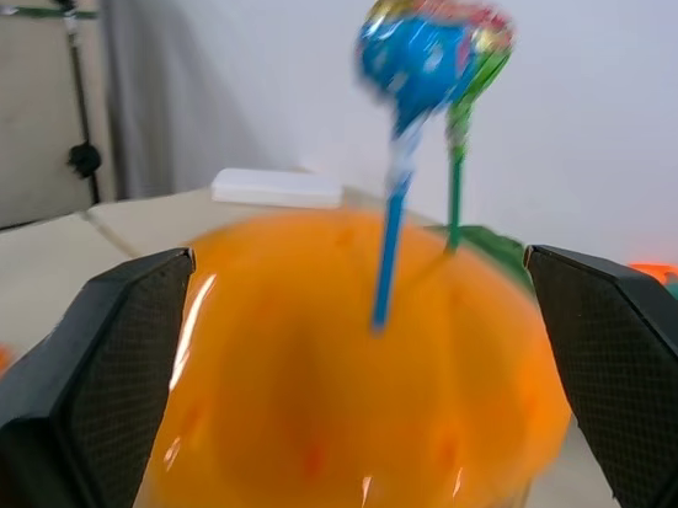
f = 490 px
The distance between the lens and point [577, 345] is 8.2 cm.
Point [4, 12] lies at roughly 82.0 cm from the camera.
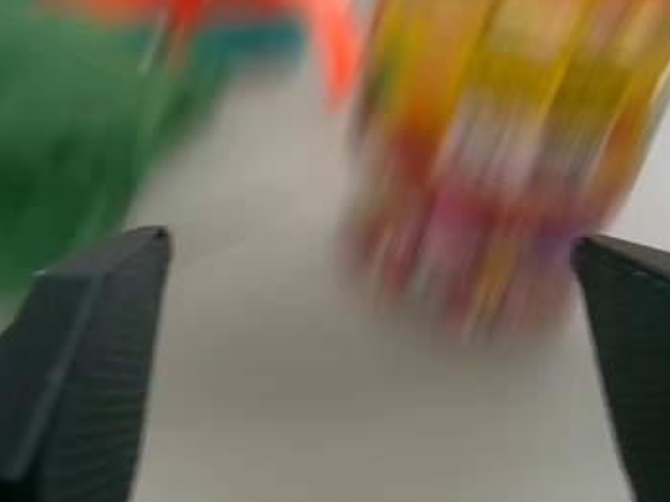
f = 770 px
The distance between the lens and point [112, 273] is 7.9 cm.
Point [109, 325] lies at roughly 7.5 cm from the camera.
